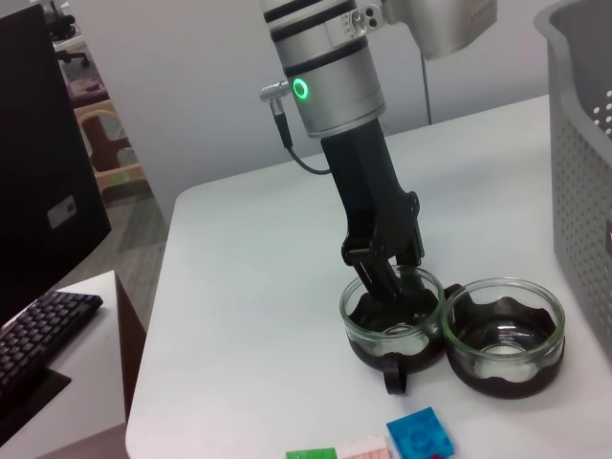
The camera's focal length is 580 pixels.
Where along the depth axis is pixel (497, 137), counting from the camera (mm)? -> 658 mm
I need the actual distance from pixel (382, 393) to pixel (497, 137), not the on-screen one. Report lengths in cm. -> 37 cm
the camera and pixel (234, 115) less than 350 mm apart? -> no
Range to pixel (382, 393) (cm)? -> 40 cm
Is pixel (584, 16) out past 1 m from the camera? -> no
